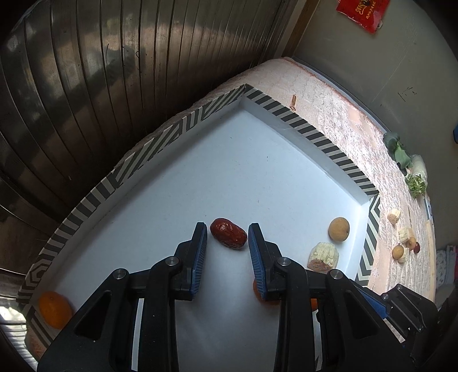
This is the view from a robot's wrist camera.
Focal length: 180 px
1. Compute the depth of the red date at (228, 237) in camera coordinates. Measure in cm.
12.2cm
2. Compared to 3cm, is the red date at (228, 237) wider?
no
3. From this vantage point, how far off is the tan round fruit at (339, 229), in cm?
14.4cm
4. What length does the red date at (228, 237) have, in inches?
1.1in
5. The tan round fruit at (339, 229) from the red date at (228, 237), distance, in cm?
11.1cm
